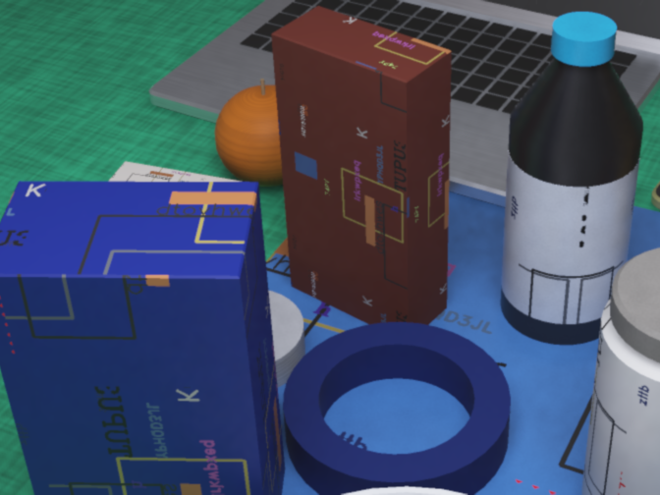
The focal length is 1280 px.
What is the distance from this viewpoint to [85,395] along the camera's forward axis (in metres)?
0.51

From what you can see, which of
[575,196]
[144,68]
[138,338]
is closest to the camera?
[138,338]

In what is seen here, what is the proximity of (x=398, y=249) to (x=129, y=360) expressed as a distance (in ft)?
0.65

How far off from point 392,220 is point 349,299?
0.240 ft

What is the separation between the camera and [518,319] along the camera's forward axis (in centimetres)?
68.7

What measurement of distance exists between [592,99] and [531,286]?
0.364 ft

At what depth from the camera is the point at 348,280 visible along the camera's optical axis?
0.69 meters

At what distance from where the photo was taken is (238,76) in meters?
0.90

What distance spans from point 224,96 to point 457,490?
1.255 ft

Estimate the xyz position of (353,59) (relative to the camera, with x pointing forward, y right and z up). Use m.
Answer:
(0.606, 0.011, 0.089)

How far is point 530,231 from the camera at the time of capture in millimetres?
646

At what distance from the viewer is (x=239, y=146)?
2.545 feet

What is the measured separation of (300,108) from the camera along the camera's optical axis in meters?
0.65

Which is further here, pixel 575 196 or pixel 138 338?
pixel 575 196

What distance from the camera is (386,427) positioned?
0.64 metres

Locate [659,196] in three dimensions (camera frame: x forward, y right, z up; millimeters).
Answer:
(770, 200, 31)
